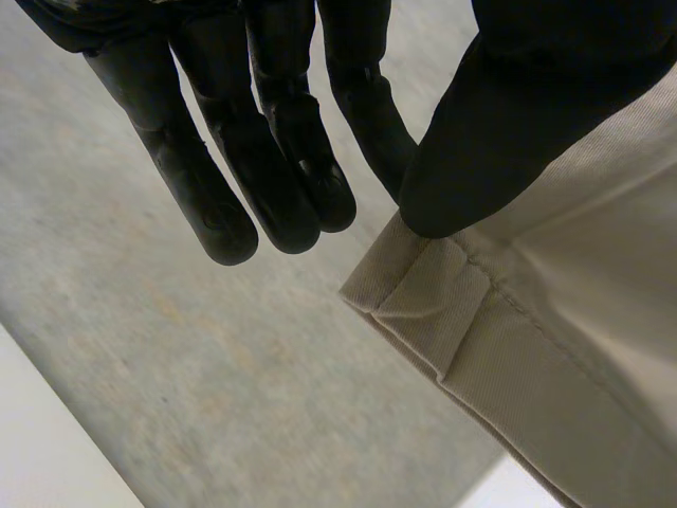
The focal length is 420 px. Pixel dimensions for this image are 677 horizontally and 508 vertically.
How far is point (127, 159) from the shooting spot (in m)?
0.745

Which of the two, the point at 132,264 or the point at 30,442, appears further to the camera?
the point at 132,264

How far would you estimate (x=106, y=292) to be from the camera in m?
0.707

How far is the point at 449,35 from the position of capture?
85.7 cm

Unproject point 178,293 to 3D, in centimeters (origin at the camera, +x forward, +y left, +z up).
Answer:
(72.0, 28.0, -6.3)

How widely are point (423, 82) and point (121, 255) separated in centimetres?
66.3

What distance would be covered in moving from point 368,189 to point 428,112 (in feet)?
0.680

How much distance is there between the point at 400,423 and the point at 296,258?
343 mm

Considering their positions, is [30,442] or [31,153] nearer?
[30,442]

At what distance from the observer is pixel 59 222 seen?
2.341ft

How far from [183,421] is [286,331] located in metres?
0.225

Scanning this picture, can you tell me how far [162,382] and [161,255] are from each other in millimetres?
217

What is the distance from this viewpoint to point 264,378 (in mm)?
714

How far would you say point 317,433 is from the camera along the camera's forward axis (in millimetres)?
710

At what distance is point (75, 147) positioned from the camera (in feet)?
2.418

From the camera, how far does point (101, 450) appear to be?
67.4cm

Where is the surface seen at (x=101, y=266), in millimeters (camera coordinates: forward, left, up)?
(712, 411, -15)

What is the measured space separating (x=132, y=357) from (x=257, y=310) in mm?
221

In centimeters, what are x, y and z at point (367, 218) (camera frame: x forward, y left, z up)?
(77.6, -5.2, 7.3)

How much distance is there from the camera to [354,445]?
712 millimetres
